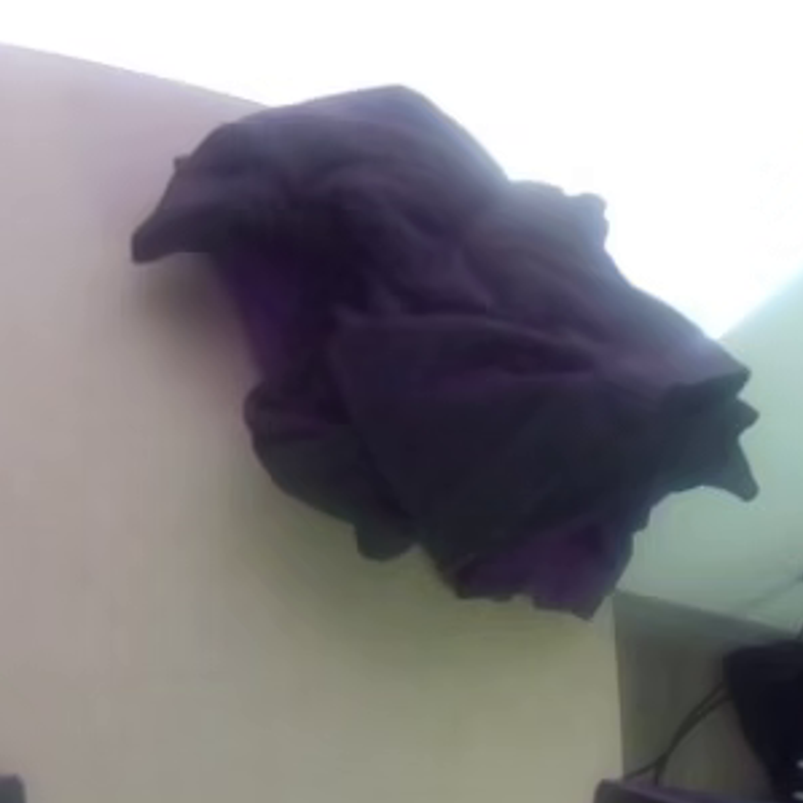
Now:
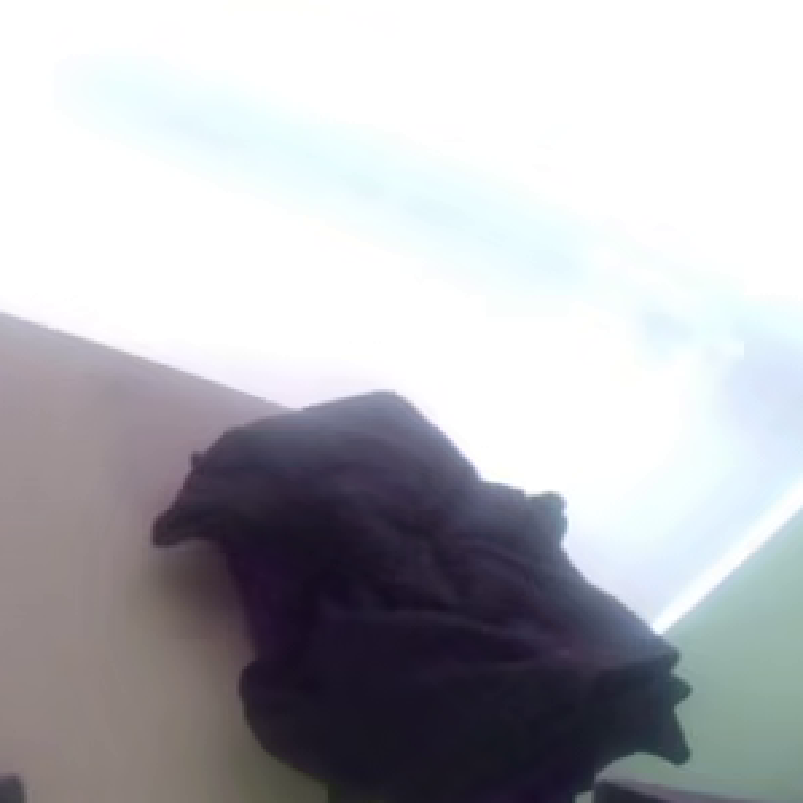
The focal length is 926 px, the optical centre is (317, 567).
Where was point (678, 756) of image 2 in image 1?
[745, 491]
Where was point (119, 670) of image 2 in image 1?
[104, 405]
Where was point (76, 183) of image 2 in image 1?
out of view
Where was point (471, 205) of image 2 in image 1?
out of view
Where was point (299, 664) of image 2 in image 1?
[314, 383]
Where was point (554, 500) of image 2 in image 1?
[594, 201]
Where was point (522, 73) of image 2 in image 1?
out of view
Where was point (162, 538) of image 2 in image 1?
[143, 253]
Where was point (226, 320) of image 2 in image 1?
[206, 24]
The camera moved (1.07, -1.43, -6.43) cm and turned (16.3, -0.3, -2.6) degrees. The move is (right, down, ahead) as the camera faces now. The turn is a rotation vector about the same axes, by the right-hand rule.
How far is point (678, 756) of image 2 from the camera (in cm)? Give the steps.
In image 1: (745, 491)
Lens distortion: too large to triangulate
Estimated depth: about 47.7 cm
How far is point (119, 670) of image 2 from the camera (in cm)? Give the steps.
In image 1: (104, 405)
Lens distortion: small
Without the rotation = (104, 405) rotated by (-16.3, 0.3, 2.6) degrees = (113, 661)
Shift in y = 661 - 670 = -9 px, too small to triangulate
Estimated depth: about 46.6 cm
